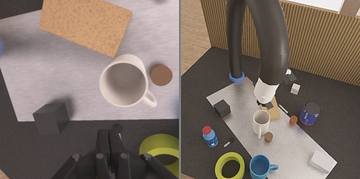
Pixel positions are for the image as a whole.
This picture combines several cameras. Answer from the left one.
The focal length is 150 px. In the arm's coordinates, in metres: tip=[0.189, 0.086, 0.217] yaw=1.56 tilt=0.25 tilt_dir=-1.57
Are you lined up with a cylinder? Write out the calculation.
Cylinder: at (160, 74)
Where the gripper would land: (124, 78)
Error right in the image ≈ 0.067 m
Error up in the image ≈ 0.018 m
Image right, in the arm's axes = (cos(yaw), sin(yaw)) = (cos(1.56), sin(1.56)) = (0.011, 1.000)
Image up, in the arm's axes = (-sin(yaw), cos(yaw)) = (-1.000, 0.011)
Move = error right * image right + error up * image up = 0.067 * (0.011, 1.000) + 0.018 * (-1.000, 0.011) = (-0.017, 0.067) m
New position = tip + move = (0.189, 0.086) + (-0.017, 0.067) = (0.172, 0.153) m
Length of the move = sqrt((-0.017)^2 + 0.067^2) = 0.069 m
Lined up (within 0.02 m)? 0.069 >= 0.02, so no
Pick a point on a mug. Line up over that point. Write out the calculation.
Mug: at (126, 83)
Where the gripper would land: (124, 78)
Error right in the image ≈ 0.003 m
Error up in the image ≈ -0.010 m
Image right, in the arm's axes = (cos(yaw), sin(yaw)) = (cos(1.56), sin(1.56)) = (0.011, 1.000)
Image up, in the arm's axes = (-sin(yaw), cos(yaw)) = (-1.000, 0.011)
Move = error right * image right + error up * image up = 0.003 * (0.011, 1.000) + (-0.010) * (-1.000, 0.011) = (0.010, 0.003) m
New position = tip + move = (0.189, 0.086) + (0.010, 0.003) = (0.199, 0.089) m
Length of the move = sqrt(0.010^2 + 0.003^2) = 0.010 m
Lined up to begin with (within 0.02 m)? 0.010 < 0.02, so yes
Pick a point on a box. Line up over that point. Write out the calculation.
Box: at (87, 23)
Where the gripper would land: (124, 78)
Error right in the image ≈ -0.075 m
Error up in the image ≈ 0.109 m
Image right, in the arm's axes = (cos(yaw), sin(yaw)) = (cos(1.56), sin(1.56)) = (0.011, 1.000)
Image up, in the arm's axes = (-sin(yaw), cos(yaw)) = (-1.000, 0.011)
Move = error right * image right + error up * image up = -0.075 * (0.011, 1.000) + 0.109 * (-1.000, 0.011) = (-0.110, -0.074) m
New position = tip + move = (0.189, 0.086) + (-0.110, -0.074) = (0.079, 0.012) m
Length of the move = sqrt((-0.110)^2 + (-0.074)^2) = 0.133 m
Lined up to begin with (within 0.02 m)? 0.133 >= 0.02, so no
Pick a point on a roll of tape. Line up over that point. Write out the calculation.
Roll of tape: at (171, 148)
Where the gripper would land: (124, 78)
Error right in the image ≈ 0.102 m
Error up in the image ≈ -0.127 m
Image right, in the arm's axes = (cos(yaw), sin(yaw)) = (cos(1.56), sin(1.56)) = (0.011, 1.000)
Image up, in the arm's axes = (-sin(yaw), cos(yaw)) = (-1.000, 0.011)
Move = error right * image right + error up * image up = 0.102 * (0.011, 1.000) + (-0.127) * (-1.000, 0.011) = (0.128, 0.101) m
New position = tip + move = (0.189, 0.086) + (0.128, 0.101) = (0.317, 0.187) m
Length of the move = sqrt(0.128^2 + 0.101^2) = 0.163 m
Lined up to begin with (within 0.02 m)? 0.163 >= 0.02, so no
